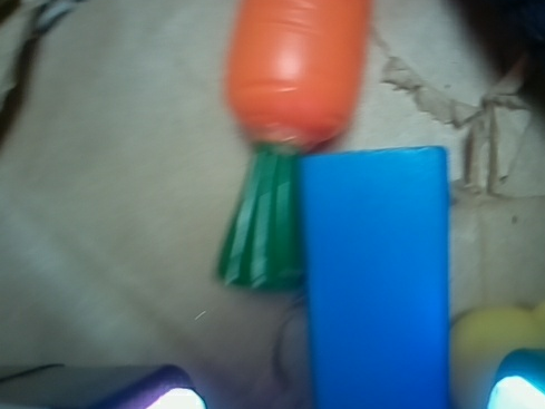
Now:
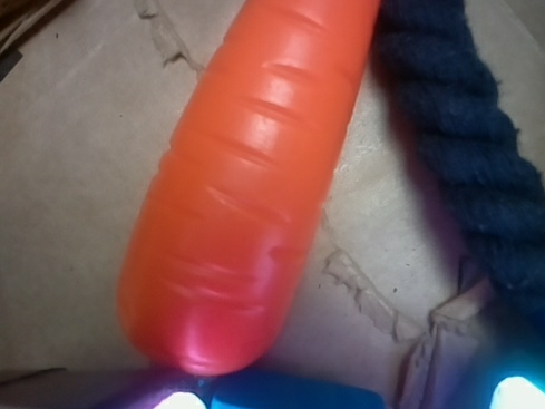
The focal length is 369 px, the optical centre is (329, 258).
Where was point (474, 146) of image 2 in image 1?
out of view
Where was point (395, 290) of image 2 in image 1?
[447, 86]
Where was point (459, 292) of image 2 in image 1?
[504, 74]
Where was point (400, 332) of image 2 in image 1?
[459, 115]
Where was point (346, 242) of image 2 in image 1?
[399, 50]
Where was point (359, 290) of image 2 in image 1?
[416, 88]
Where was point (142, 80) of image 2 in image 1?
out of view
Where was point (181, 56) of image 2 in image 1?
out of view
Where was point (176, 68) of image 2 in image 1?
out of view
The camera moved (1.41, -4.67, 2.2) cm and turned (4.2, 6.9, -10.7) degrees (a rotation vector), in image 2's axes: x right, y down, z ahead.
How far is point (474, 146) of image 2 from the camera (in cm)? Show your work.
Match in image 1: out of view, so can't triangulate
Depth ≈ 7.7 cm
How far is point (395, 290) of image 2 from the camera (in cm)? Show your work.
Match in image 1: (447, 86)
Lens distortion: small
With the camera's turn undone = (447, 86) rotated by (-4.2, -6.9, 10.7) degrees = (423, 142)
Parallax in y = 142 - 290 = -148 px
Pixels from centre = 142 - 258 = -116 px
Depth = (focal length × move down - pixels from centre × move ahead) / parallax = (369 × (-4.67) - (-116) × 2.2) / (-148) = (-1723.23 - (-255.2)) / (-148) = -1468.03 / (-148) = 9.9 cm
